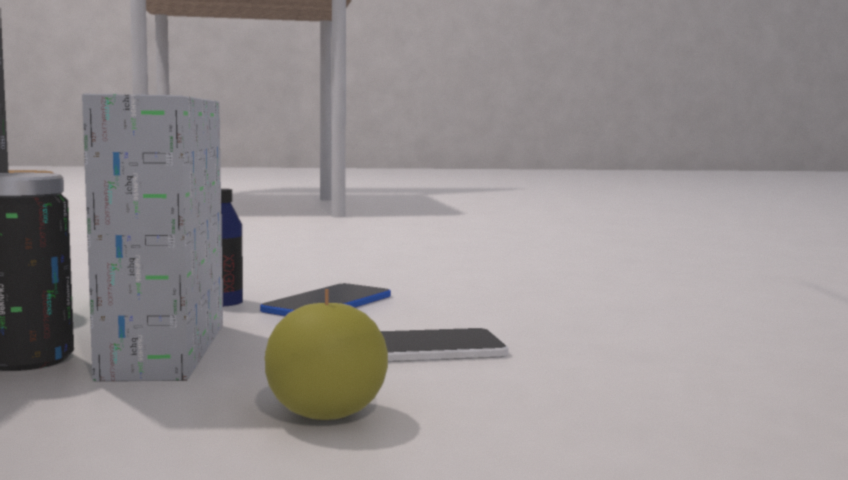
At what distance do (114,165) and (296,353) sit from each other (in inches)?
8.09

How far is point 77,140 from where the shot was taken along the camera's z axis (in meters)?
3.395

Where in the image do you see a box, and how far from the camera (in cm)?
[152, 233], 62.3 cm

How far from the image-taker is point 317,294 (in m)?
0.925

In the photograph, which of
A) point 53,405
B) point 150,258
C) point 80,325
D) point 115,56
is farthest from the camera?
point 115,56

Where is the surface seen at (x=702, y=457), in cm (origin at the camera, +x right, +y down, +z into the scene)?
(16.4, 12.8, 50.8)

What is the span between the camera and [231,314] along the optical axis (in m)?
0.861

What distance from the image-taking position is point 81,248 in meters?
1.278

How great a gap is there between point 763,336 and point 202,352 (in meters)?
0.507

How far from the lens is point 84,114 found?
23.93 inches

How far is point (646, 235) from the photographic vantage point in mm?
1537

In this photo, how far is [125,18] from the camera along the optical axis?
3.366 m

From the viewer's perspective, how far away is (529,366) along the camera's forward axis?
693 mm

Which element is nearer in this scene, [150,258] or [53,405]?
[53,405]

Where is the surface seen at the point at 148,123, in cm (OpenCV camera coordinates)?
(-19.5, -8.3, 61.2)

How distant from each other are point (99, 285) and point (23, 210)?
0.084 meters

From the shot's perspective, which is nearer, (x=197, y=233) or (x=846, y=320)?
(x=197, y=233)

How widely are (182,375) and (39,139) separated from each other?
3073 millimetres
